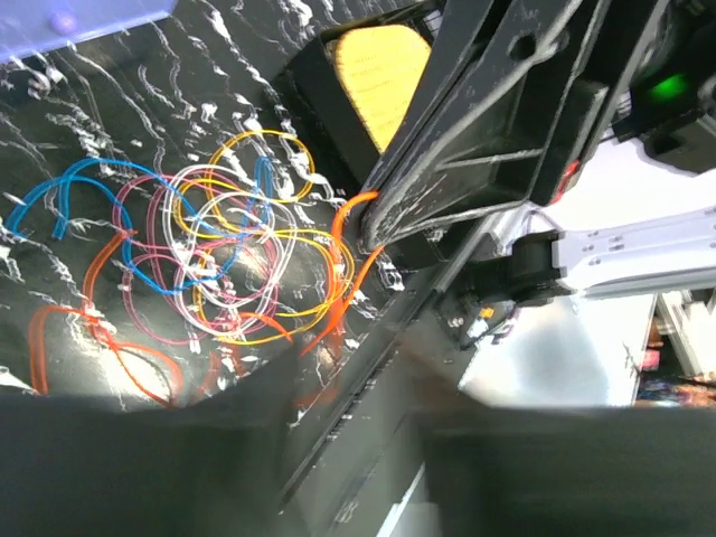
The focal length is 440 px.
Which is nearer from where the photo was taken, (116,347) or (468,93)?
(468,93)

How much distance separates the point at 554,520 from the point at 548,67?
0.465ft

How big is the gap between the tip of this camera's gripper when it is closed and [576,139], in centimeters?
10.9

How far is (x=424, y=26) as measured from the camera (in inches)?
27.25

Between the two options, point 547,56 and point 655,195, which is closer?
point 547,56

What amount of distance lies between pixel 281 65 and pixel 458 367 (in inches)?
18.72

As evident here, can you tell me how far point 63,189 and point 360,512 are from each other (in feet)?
1.331

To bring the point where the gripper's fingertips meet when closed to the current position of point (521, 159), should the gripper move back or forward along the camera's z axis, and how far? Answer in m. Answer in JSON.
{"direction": "forward", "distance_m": 0.021}

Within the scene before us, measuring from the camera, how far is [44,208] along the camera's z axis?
322mm

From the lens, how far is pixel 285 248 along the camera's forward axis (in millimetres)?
452

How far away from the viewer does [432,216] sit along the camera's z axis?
0.549 ft

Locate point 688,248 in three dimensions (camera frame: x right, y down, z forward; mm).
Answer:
(327, -24, 429)

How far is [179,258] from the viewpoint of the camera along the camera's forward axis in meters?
0.379

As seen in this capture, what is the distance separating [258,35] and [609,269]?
0.467 metres

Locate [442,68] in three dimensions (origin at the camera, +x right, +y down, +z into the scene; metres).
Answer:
(0.029, -0.071, 0.150)

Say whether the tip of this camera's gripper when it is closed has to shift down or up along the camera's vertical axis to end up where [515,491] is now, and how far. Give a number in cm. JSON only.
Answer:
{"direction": "down", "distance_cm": 1.7}

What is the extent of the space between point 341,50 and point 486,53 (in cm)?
38.0

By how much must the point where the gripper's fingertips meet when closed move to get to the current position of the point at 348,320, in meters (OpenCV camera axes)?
(-0.011, 0.034, 0.340)

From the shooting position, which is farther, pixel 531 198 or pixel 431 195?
pixel 531 198

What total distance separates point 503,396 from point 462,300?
0.551 m

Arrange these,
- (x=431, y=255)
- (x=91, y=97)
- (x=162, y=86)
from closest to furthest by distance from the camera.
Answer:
(x=91, y=97)
(x=162, y=86)
(x=431, y=255)

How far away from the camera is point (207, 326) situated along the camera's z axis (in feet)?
1.263

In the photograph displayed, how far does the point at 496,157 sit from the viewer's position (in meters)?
0.163

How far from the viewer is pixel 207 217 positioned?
403 millimetres

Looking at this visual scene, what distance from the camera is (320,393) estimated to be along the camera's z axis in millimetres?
449

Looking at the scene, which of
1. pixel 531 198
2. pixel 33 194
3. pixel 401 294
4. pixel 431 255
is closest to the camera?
pixel 531 198

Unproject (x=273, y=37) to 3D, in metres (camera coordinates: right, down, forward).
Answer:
(-0.098, -0.268, 0.492)
